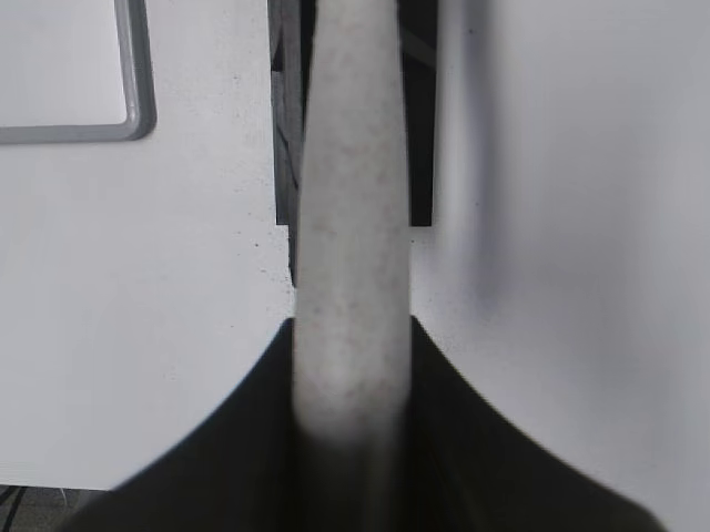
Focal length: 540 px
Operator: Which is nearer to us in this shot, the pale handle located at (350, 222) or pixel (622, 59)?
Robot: The pale handle located at (350, 222)
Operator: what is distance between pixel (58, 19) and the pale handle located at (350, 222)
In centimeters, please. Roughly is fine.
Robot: 25 centimeters
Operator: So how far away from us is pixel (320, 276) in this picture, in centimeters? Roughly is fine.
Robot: 8 centimeters
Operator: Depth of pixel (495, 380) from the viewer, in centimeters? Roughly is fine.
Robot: 29 centimeters
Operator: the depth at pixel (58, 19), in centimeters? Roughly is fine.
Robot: 26 centimeters
